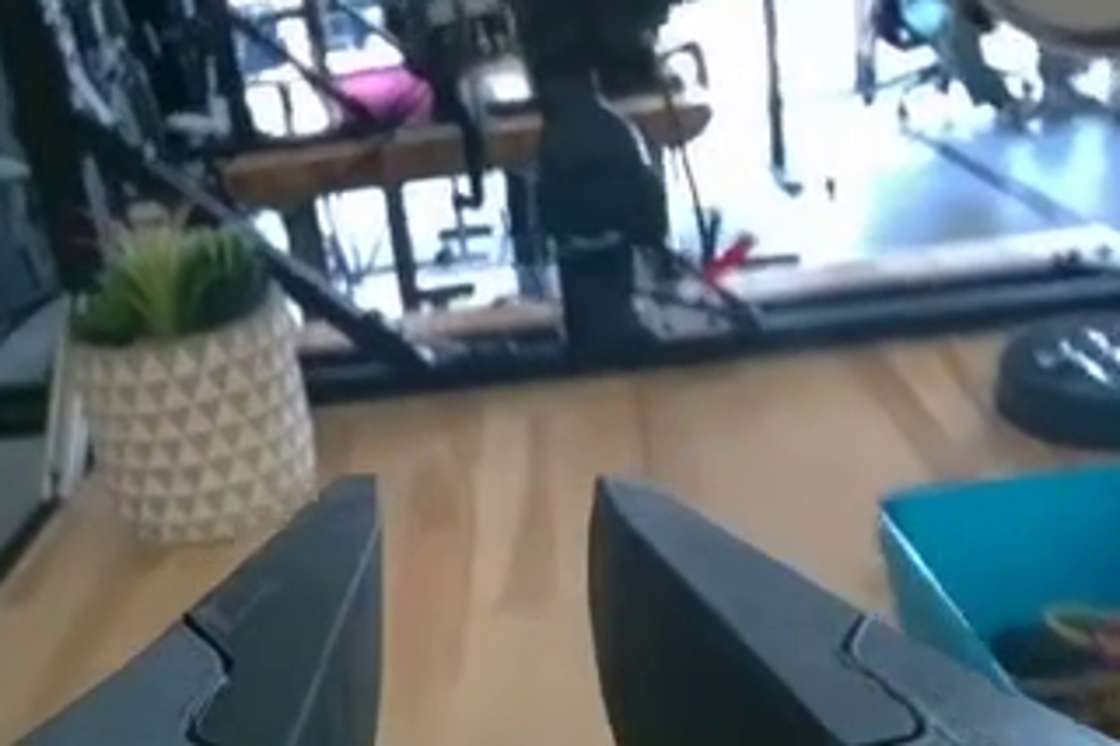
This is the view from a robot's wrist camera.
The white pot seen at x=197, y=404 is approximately 12 cm in width.
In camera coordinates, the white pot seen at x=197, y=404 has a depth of 63 cm.
